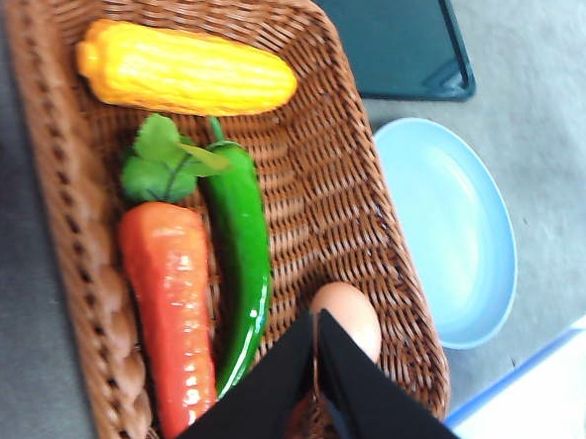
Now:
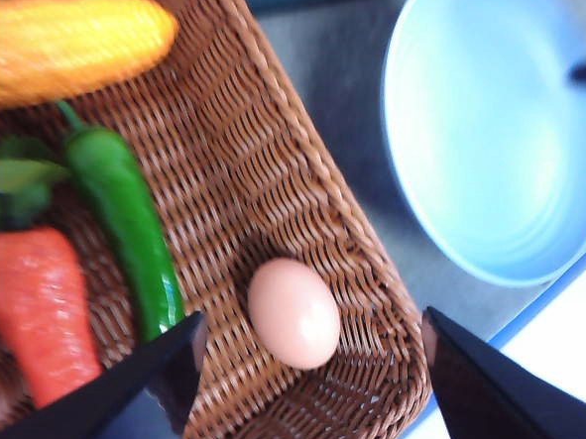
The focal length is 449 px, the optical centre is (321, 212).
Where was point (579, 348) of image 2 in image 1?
[535, 426]
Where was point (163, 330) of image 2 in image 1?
[252, 316]
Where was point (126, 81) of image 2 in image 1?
[247, 116]
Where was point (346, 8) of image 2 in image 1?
[396, 107]
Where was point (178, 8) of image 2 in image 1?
[300, 73]
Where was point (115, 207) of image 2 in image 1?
[239, 207]
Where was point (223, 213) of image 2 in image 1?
[295, 238]
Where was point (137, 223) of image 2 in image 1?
[252, 223]
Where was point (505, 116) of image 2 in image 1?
[497, 219]
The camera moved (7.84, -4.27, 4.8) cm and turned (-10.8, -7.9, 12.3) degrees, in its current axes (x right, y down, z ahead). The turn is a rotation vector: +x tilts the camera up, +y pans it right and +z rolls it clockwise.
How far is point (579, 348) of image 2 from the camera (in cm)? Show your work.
In image 1: (535, 426)
Lens distortion: small
Without the rotation = (535, 426) rotated by (10.8, 7.9, -12.3) degrees = (634, 287)
Shift in y = 287 − 348 = -61 px
Pixels from centre = 287 − 212 = 75 px
Depth = (focal length × move down − pixels from centre × move ahead) ÷ shift = (449 × (-4.27) − 75 × 4.8) ÷ (-61) = (-1917.23 − 360) ÷ (-61) = -2277.23 ÷ (-61) = 37.3 cm
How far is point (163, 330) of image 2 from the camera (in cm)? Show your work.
In image 1: (252, 316)
Lens distortion: small
Without the rotation = (252, 316) rotated by (10.8, 7.9, -12.3) degrees = (329, 235)
Shift in x = 329 − 163 = 166 px
Pixels from centre = 329 − 321 = 8 px
Depth = (focal length × move right − pixels from centre × move ahead) ÷ shift = (449 × 7.84 − 8 × 4.8) ÷ 166 = (3520.16 − 38.4) ÷ 166 = 3481.76 ÷ 166 = 21.0 cm
